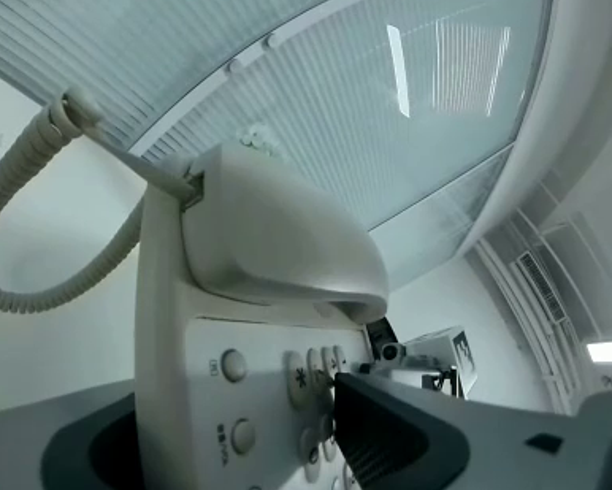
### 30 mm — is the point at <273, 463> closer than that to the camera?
No.

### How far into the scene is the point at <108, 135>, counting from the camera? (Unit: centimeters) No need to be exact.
About 39 cm.

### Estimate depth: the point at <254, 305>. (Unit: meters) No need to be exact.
About 0.07 m.

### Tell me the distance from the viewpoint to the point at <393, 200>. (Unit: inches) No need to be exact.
About 46 in.

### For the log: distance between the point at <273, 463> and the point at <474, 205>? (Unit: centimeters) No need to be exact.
About 230 cm.

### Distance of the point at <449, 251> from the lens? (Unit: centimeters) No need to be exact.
About 278 cm.

